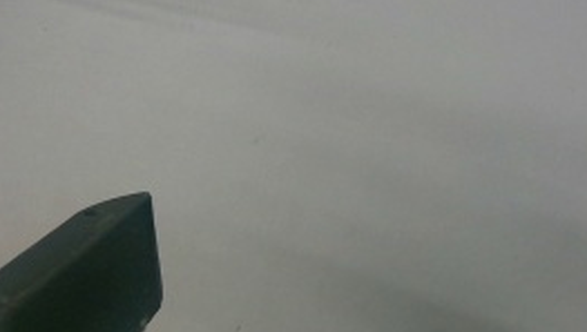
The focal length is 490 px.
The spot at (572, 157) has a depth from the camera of 15 centimetres.
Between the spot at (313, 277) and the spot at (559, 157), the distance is 9 centimetres.
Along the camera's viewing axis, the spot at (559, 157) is 15 centimetres out.
